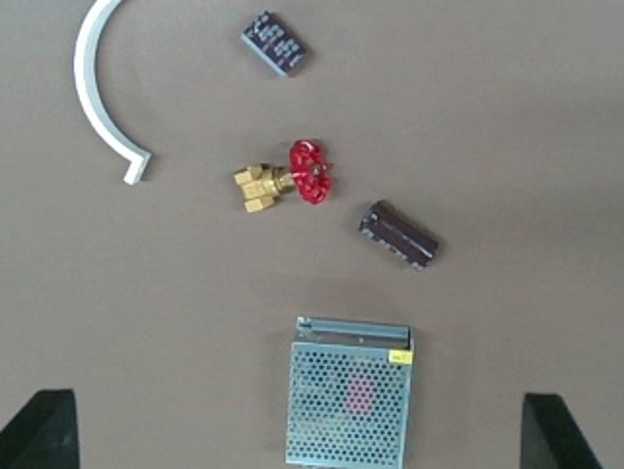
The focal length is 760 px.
> If you measured straight from pixel (521, 265) to pixel (350, 244) with a ruler, what would you get (metres)?
around 0.145 m
> depth of pixel (617, 349)
[metres]
around 0.644 m
> what's the real distance pixel (12, 185) to pixel (51, 327)
[metres]
around 0.130 m
> Based on this photo, what's the distance between pixel (265, 407) and pixel (617, 349) (metres)?
around 0.308 m
> Estimate how far from the lens pixel (265, 407) is. [metres]
around 0.687 m
> depth from camera for pixel (51, 327)
[metres]
around 0.685 m
> What depth does the camera see pixel (364, 195) at (metres)?
around 0.627 m
> For this image, determine the depth of pixel (521, 265). [metres]
around 0.631 m
